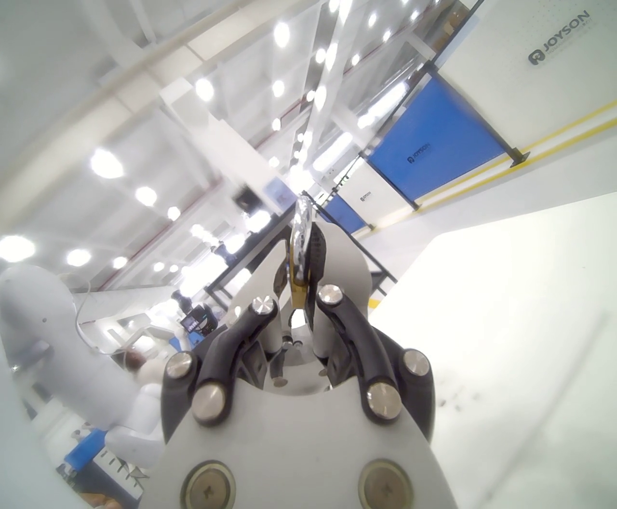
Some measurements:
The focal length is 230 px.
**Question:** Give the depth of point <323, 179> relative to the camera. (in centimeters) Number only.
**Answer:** 572.6

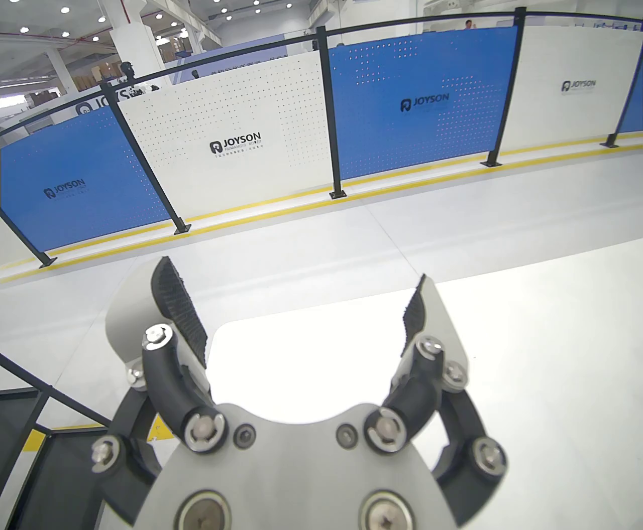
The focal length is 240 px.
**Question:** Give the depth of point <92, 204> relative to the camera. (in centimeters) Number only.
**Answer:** 187.8

